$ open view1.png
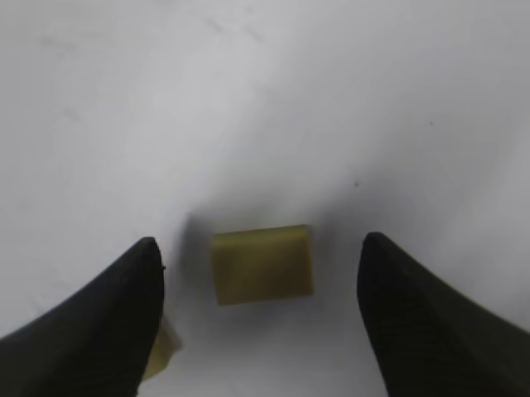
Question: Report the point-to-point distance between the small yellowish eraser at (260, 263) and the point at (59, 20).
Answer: 9.3 cm

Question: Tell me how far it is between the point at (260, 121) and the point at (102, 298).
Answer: 6.6 cm

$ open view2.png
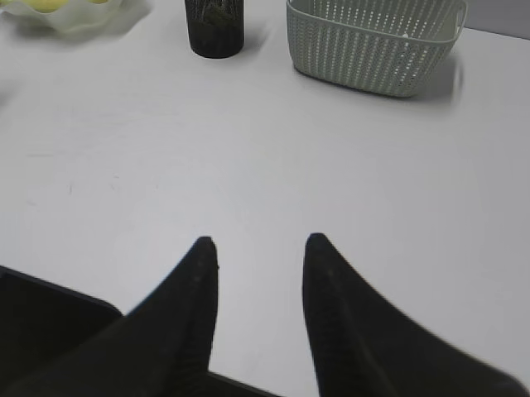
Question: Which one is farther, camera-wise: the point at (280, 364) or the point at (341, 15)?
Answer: The point at (341, 15)

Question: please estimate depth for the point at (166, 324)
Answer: 7.4 cm

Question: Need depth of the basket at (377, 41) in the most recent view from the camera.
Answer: 44.6 cm

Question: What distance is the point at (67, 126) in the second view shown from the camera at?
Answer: 45.6 cm

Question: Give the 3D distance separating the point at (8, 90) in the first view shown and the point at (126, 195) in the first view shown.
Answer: 4.6 cm

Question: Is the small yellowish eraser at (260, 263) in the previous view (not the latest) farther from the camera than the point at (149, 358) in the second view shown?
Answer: Yes

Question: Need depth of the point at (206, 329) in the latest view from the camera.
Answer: 10.0 cm

